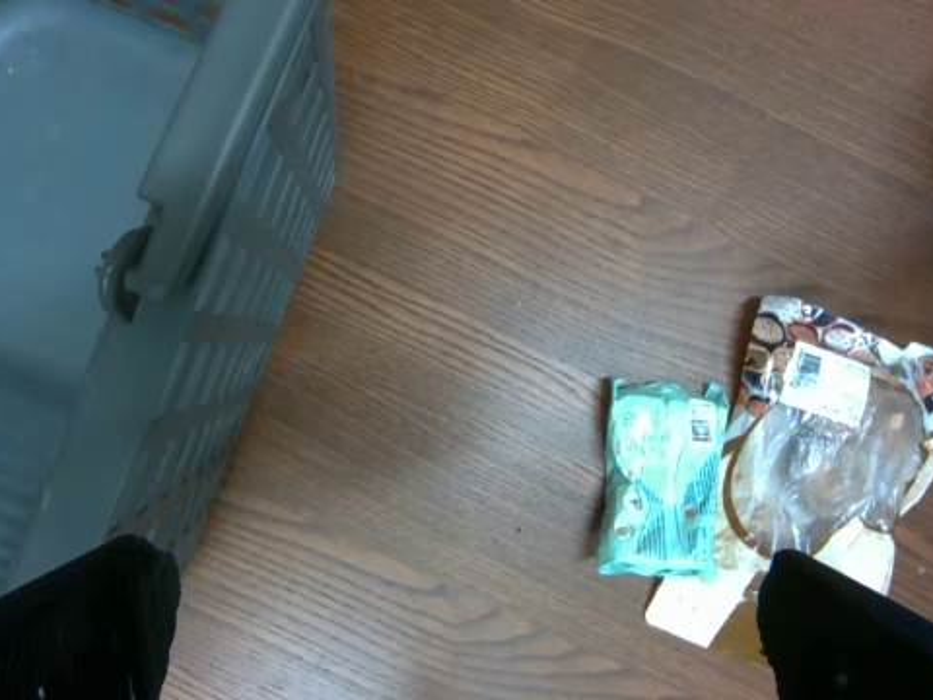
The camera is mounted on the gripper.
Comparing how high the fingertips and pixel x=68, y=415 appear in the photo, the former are lower.
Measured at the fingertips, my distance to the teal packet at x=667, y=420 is 0.321 metres.
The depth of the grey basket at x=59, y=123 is 0.381 metres.
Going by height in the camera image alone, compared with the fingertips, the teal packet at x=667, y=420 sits higher.
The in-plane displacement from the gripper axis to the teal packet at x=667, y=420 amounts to 0.128 metres to the right and 0.137 metres down.
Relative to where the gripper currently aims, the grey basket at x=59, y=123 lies 0.245 metres to the left and 0.030 metres up.
